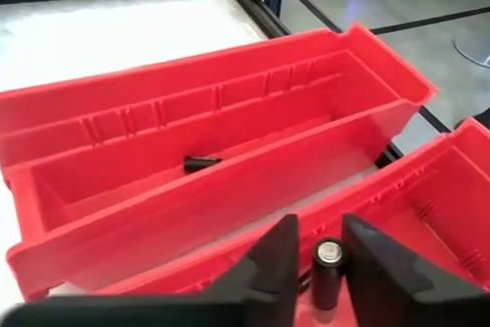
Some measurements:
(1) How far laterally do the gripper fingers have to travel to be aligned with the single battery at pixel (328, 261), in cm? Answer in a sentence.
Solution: I'd say 0.1 cm right.
